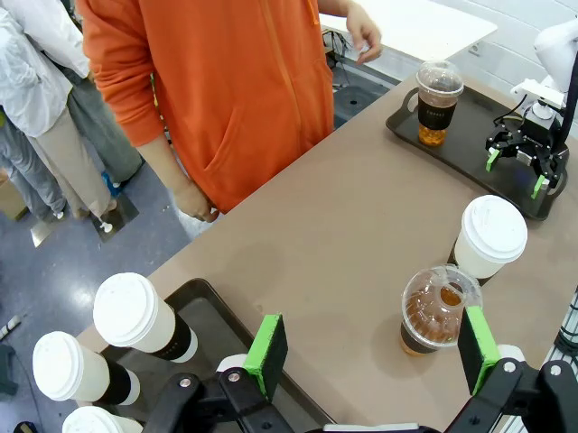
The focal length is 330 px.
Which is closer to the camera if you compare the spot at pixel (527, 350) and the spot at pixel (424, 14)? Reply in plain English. The spot at pixel (527, 350) is closest.
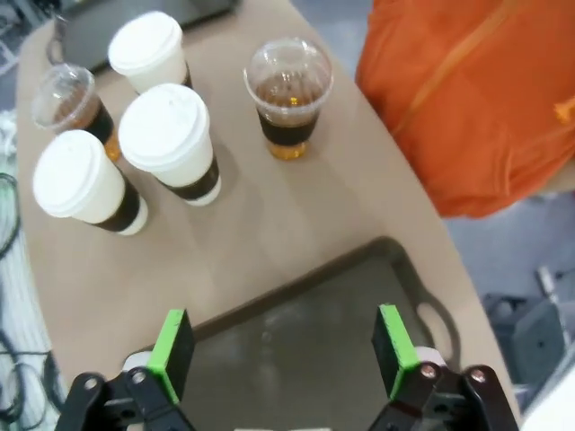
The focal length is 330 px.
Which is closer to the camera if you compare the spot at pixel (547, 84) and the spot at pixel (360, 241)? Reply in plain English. The spot at pixel (547, 84) is closest.
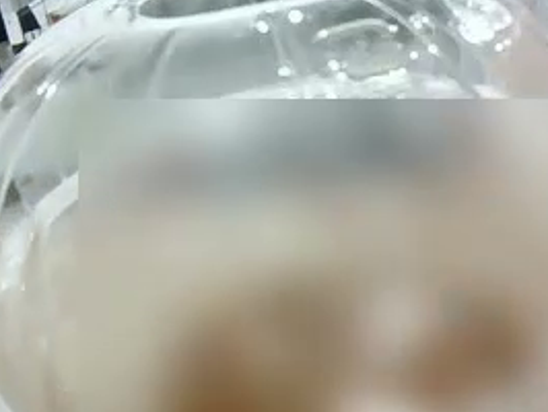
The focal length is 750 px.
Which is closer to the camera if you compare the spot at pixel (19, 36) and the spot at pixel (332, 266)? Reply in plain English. The spot at pixel (332, 266) is closest.
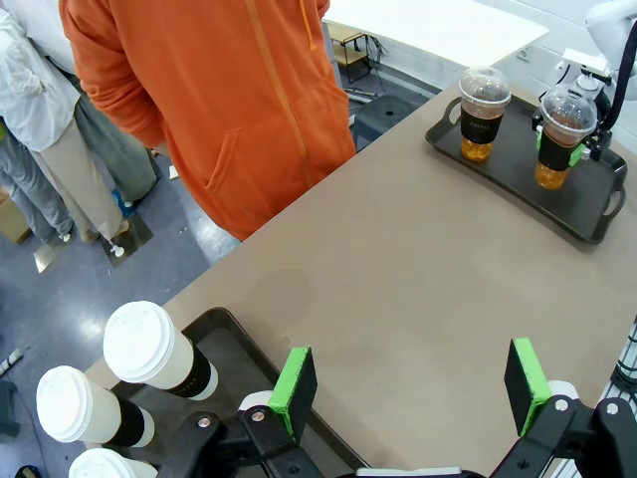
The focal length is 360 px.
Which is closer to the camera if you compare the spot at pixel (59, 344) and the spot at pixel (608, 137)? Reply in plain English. The spot at pixel (608, 137) is closest.
